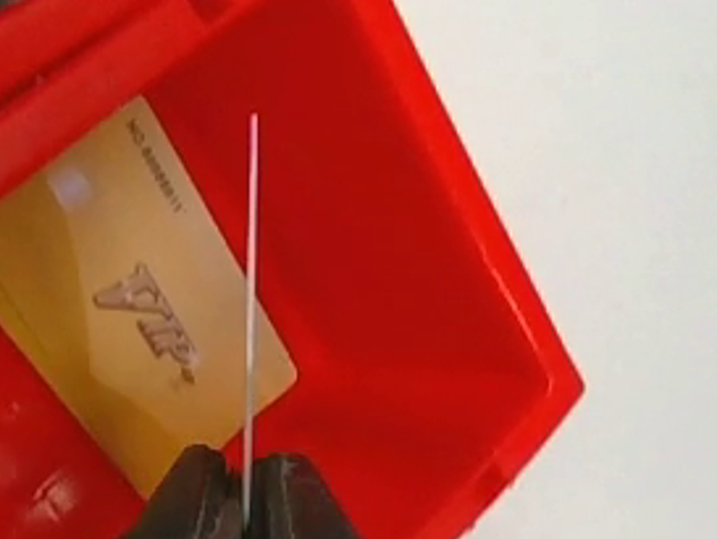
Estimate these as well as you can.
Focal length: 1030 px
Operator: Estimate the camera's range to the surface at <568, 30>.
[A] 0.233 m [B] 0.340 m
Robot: B
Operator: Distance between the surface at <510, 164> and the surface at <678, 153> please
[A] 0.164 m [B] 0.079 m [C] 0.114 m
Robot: B
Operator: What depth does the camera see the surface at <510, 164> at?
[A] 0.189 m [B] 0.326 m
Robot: B
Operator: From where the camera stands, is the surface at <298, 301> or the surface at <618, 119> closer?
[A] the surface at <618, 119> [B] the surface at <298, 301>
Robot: B
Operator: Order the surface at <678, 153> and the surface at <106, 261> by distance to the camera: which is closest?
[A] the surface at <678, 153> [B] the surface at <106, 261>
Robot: B
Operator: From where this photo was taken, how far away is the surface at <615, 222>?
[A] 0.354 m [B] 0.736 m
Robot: A
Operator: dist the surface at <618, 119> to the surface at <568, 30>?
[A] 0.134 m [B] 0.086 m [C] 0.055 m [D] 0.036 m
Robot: D
